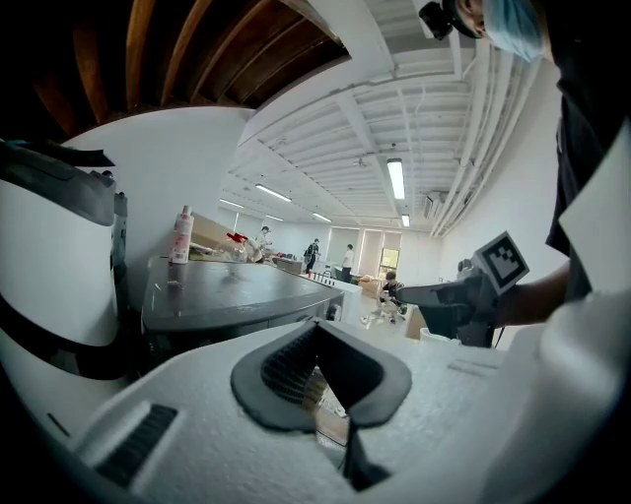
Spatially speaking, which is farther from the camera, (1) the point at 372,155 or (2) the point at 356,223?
(2) the point at 356,223

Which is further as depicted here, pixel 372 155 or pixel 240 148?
pixel 240 148

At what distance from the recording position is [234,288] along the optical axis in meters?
0.374

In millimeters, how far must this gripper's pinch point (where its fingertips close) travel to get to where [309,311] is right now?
285

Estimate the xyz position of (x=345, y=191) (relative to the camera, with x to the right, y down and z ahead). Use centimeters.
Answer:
(72.7, -149.6, 360.8)

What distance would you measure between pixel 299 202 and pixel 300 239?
137.1 centimetres

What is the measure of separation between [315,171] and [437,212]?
9.805ft

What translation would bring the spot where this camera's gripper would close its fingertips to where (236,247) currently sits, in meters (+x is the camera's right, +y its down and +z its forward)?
(-0.581, -0.070, 0.868)

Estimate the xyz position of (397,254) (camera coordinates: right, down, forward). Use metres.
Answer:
(2.607, 0.147, 4.457)

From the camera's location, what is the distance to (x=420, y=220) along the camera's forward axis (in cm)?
424.1

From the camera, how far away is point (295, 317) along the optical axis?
0.328 metres

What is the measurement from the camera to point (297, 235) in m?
5.528

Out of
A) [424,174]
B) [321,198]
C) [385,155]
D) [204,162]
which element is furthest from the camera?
[321,198]

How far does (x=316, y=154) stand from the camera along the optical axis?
2.321m

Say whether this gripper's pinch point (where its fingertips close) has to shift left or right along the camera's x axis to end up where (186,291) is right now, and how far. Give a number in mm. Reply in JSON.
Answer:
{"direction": "left", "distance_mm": 301}

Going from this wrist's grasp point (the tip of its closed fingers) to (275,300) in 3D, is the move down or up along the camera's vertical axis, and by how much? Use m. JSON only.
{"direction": "down", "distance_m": 0.078}

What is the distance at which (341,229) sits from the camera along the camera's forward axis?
17.061 feet

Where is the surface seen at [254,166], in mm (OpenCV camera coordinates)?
(-1407, -1890, 2974)

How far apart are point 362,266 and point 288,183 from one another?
3.472m

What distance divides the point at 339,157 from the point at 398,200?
198.8 cm

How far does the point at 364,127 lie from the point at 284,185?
9.176ft

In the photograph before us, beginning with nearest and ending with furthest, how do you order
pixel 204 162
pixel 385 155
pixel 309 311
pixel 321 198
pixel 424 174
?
pixel 309 311 → pixel 204 162 → pixel 385 155 → pixel 424 174 → pixel 321 198

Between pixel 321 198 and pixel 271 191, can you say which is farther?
pixel 321 198

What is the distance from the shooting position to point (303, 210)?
505.0 centimetres

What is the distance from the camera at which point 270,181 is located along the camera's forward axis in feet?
11.993

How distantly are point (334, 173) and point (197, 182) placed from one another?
248.2cm

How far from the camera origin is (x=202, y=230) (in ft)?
3.942
